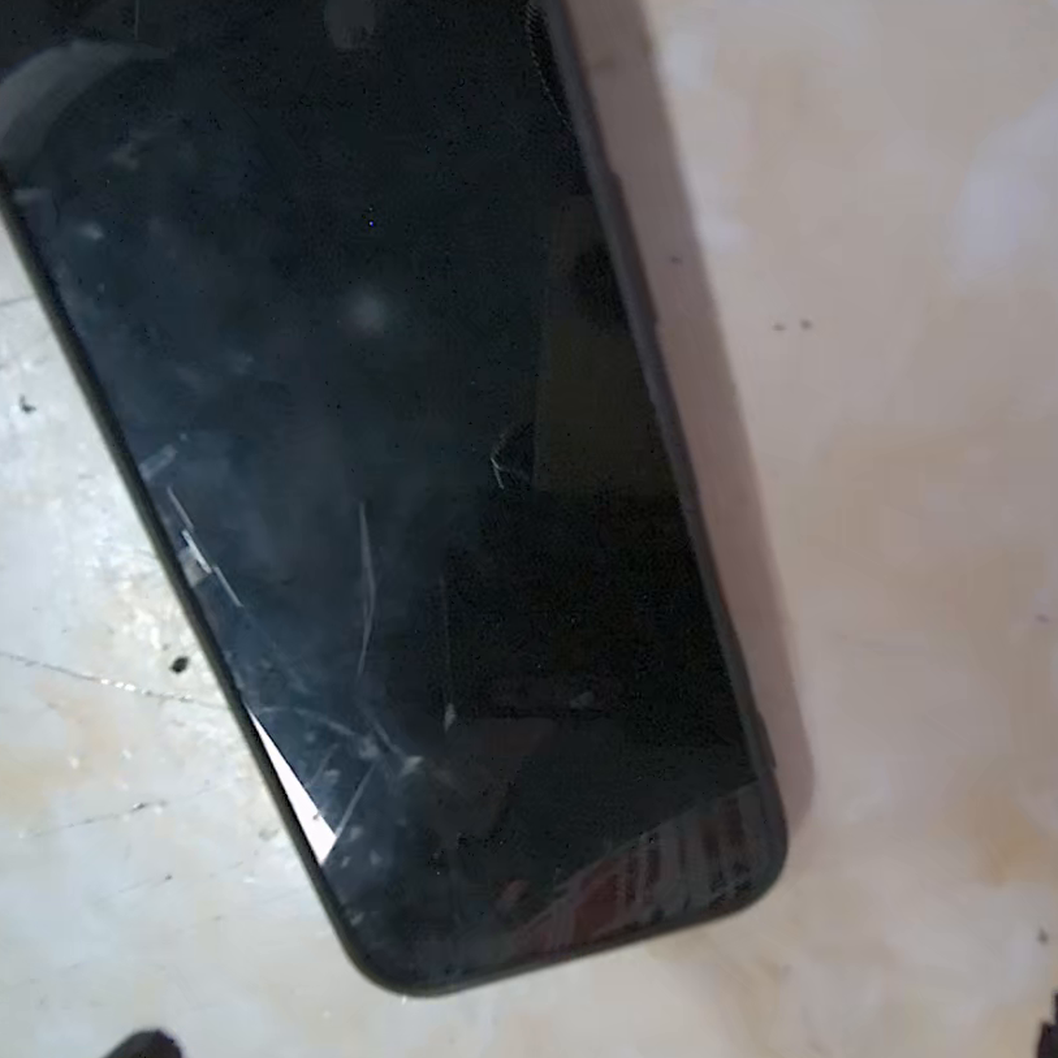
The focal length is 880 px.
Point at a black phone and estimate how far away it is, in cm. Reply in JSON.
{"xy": [258, 52], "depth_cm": 10.5}
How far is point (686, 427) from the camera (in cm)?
12.6
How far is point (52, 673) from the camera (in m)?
0.139
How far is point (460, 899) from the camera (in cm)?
14.3
